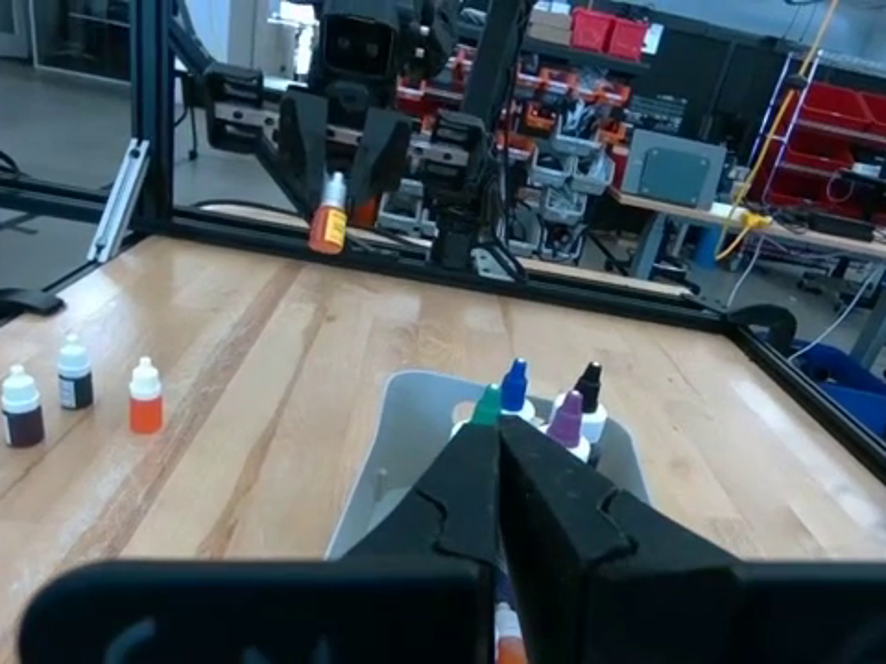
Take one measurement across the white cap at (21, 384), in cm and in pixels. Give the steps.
Physical size ≈ 2.6 cm
Edges: (21, 366), (21, 412)
Apparent size = 412 - 366 = 46 px
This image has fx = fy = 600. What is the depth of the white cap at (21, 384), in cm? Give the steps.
Distance = focal length × physical size / apparent size = 600 × 2.6 / 46 = 33.9 cm
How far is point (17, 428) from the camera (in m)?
0.337
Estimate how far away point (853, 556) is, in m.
0.397
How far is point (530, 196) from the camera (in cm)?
221.9
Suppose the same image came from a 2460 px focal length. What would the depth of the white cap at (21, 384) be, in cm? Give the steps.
Distance = focal length × physical size / apparent size = 2460 × 2.6 / 46 = 139.0 cm
